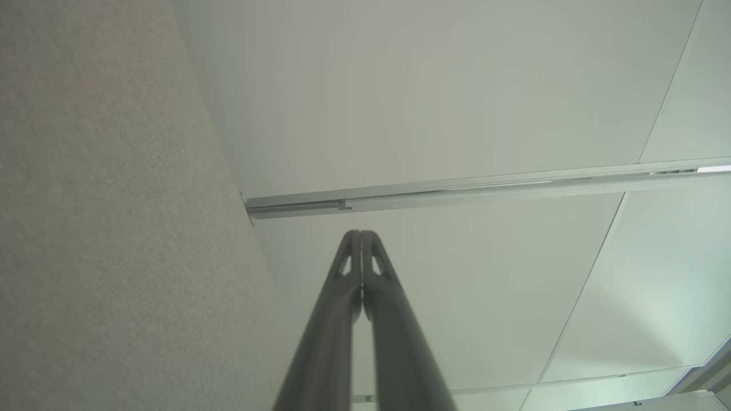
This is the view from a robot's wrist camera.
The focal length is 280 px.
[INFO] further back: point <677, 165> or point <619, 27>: Point <677, 165>
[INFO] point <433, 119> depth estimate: 63.8 centimetres
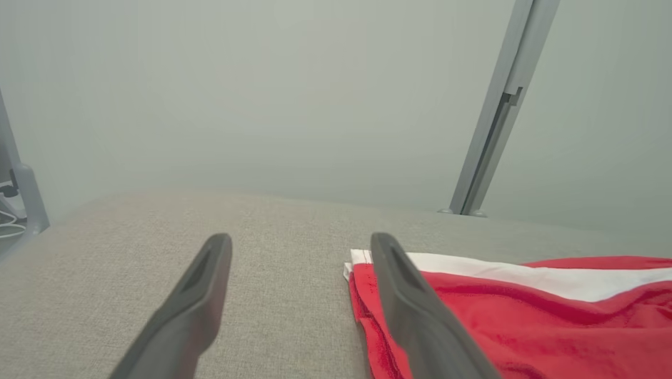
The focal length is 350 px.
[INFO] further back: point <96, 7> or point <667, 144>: Point <667, 144>
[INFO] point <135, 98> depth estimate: 67.1 centimetres
